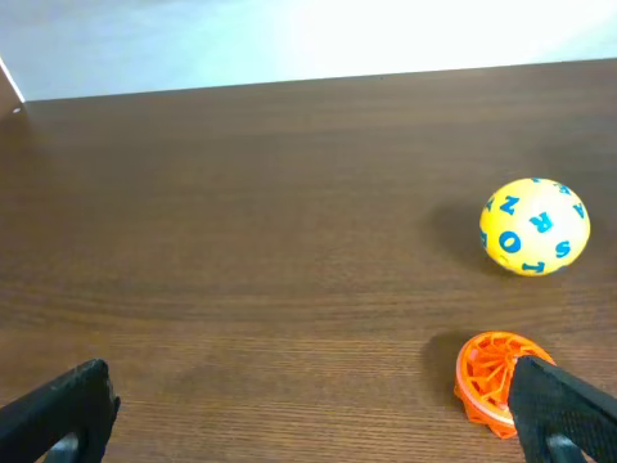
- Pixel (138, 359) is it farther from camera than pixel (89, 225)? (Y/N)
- N.
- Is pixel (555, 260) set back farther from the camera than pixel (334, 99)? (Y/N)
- N.
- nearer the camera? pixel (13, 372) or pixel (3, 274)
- Pretty sure it's pixel (13, 372).
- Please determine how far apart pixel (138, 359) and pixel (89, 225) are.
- Approximately 17.7 cm.
